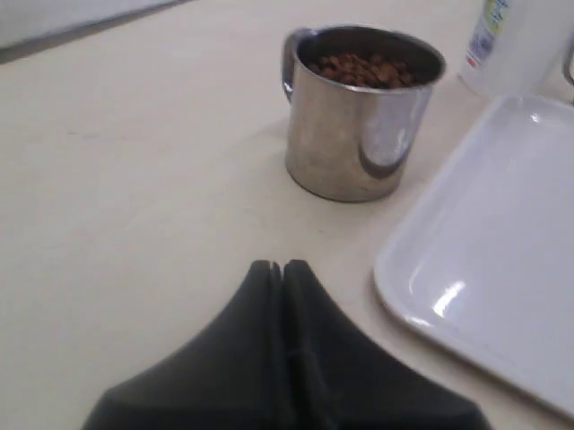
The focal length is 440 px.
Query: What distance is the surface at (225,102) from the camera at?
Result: about 34.1 centimeters
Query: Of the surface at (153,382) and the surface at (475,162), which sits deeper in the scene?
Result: the surface at (475,162)
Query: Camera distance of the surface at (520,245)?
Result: about 24.1 centimeters
